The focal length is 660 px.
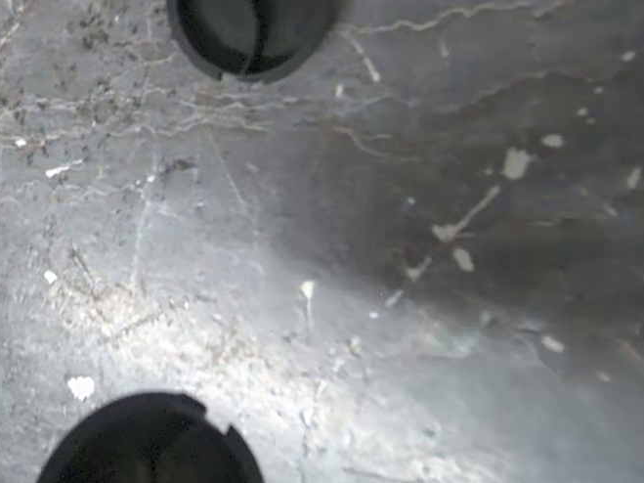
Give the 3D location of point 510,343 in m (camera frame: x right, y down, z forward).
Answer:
(0.035, 0.017, 0.149)

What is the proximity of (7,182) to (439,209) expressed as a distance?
0.10 metres

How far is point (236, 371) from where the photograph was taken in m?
0.16

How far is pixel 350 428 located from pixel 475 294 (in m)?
0.04

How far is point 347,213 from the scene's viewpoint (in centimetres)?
14.7

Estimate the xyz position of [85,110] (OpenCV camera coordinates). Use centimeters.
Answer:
(-5.8, -2.9, 15.0)

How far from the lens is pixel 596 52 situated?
13.2 cm

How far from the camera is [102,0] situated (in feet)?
0.47

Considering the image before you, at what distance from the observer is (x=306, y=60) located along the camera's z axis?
0.459 feet

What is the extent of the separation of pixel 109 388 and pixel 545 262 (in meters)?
0.10

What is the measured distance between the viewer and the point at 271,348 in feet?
0.52

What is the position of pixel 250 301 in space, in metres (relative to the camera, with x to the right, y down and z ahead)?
(-0.018, 0.012, 0.155)

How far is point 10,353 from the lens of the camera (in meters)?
0.17

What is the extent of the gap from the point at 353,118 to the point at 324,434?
0.07 metres

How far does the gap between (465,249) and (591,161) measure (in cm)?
2.7

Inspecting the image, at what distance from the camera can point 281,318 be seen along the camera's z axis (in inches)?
6.10

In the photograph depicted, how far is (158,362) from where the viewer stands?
16.3 centimetres

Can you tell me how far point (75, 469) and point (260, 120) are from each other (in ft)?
0.26
